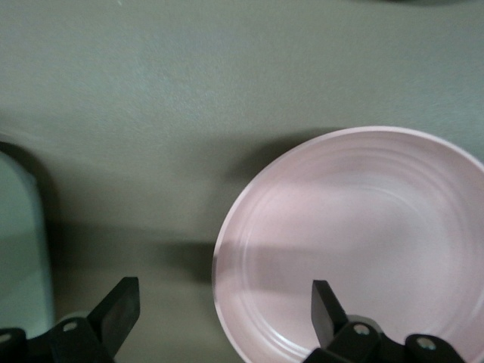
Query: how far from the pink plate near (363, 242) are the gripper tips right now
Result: about 0.107 meters
